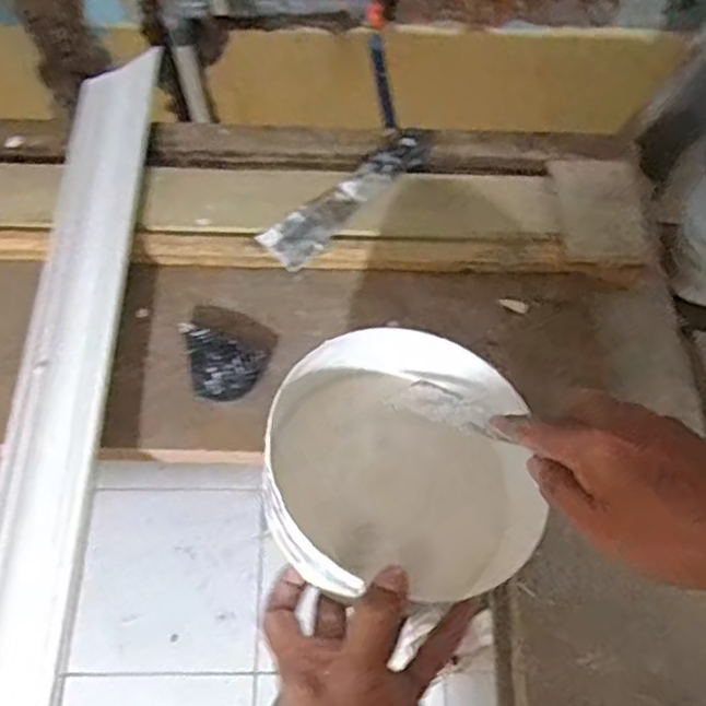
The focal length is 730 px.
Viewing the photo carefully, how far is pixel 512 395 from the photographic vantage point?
49.1 cm

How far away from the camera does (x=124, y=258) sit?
643mm

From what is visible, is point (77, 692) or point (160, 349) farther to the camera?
point (77, 692)

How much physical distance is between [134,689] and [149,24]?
4.214ft

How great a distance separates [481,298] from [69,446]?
369mm

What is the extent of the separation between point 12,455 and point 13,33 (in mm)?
860

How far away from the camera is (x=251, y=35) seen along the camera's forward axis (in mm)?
1086

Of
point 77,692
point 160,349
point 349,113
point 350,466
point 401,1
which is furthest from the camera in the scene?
point 77,692

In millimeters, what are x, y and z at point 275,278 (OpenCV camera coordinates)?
(-70, -68, 660)

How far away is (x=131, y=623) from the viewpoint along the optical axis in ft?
5.38

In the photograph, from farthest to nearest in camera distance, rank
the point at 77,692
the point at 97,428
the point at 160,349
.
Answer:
the point at 77,692 > the point at 160,349 > the point at 97,428

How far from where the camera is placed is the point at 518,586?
578 millimetres

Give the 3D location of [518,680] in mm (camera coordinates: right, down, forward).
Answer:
(126, 248, 554)

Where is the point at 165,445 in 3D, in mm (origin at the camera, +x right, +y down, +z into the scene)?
(-153, 75, 596)

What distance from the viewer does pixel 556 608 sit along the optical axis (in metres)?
0.57

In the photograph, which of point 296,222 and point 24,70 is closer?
point 296,222

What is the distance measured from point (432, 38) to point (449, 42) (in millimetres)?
27

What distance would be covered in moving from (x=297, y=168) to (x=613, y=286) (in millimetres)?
326

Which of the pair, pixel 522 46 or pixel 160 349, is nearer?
pixel 160 349

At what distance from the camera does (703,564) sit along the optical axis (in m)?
0.34

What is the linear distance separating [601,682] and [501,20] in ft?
2.93

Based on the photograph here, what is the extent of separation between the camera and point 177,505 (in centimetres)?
170.6

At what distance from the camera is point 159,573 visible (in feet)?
5.48
